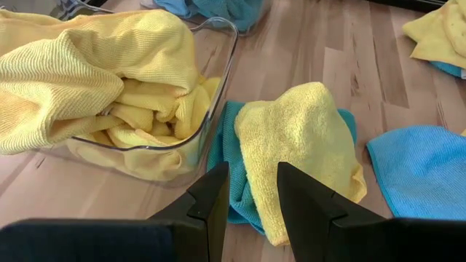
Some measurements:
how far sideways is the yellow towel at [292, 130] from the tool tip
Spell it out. right by forty-six millimetres
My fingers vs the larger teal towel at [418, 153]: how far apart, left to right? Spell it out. right by two hundred eight millimetres
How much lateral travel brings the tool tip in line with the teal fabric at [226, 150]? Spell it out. left by twenty millimetres
